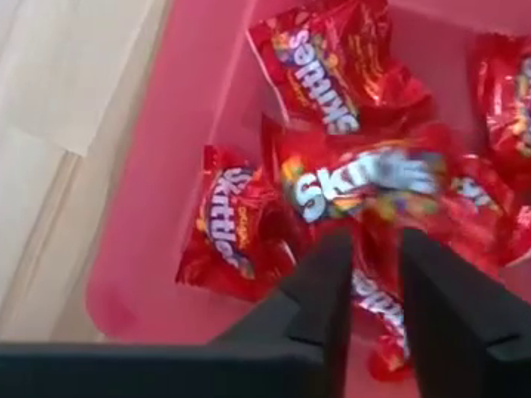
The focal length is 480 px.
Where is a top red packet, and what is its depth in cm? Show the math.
Position in the image: (348, 90)
Edge pixels: (312, 2), (366, 130)
Apparent span = √((366 − 312)² + (130 − 2)²) = 139 px
True span ≈ 6.5 cm
Distance from the camera = focal length × true span / apparent span = 480 × 6.5 / 139 = 22.4 cm
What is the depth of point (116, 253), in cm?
24.7
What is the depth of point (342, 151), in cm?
21.5
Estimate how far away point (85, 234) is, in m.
0.25
